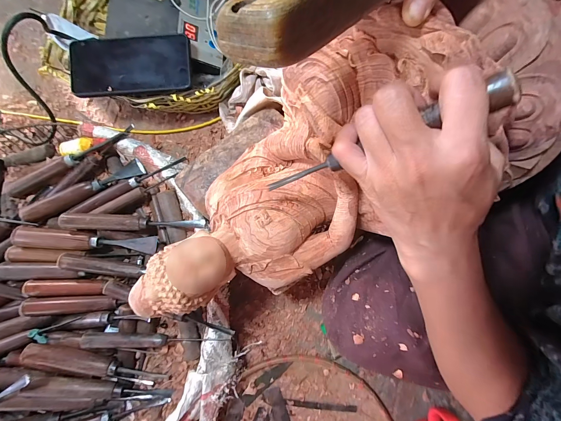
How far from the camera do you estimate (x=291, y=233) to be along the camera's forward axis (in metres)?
0.269

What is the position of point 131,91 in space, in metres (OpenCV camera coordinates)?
(-0.201, -0.161, 0.365)

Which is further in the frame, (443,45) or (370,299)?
(370,299)

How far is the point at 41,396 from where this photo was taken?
0.311 metres

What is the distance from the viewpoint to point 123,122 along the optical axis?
0.452 meters

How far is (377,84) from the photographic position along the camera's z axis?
224 mm

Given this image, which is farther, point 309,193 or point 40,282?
point 40,282

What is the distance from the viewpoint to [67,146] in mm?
374

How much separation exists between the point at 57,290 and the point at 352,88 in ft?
1.387

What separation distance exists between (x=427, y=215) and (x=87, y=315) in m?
0.398

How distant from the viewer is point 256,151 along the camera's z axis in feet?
1.000

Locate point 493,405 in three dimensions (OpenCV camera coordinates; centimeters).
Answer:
(17.7, 16.3, 22.5)

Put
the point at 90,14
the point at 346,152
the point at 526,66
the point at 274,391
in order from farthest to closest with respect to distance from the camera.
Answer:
the point at 90,14 → the point at 274,391 → the point at 526,66 → the point at 346,152

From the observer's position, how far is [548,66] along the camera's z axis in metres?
0.202

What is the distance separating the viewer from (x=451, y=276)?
191 millimetres

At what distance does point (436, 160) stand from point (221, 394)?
364 mm

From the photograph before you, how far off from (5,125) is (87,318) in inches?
13.96

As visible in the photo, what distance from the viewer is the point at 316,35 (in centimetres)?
12.5

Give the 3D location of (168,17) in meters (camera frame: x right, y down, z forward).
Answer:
(-0.159, -0.273, 0.382)

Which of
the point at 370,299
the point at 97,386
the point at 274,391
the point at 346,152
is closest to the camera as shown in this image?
the point at 346,152

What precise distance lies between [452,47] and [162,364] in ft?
1.450

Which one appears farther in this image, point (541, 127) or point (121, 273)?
point (121, 273)

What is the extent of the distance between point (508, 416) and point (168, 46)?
0.535 m
